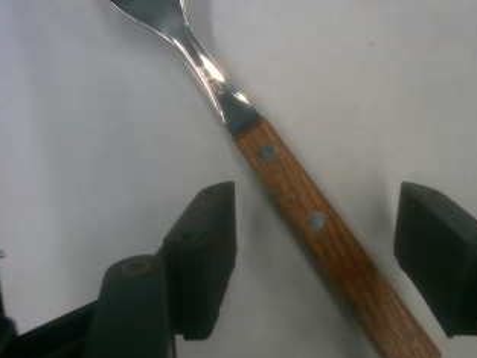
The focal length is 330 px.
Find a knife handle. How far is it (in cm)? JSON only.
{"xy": [396, 334], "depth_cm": 10.0}
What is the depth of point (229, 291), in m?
0.116
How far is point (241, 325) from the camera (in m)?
0.116
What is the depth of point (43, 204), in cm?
11.6
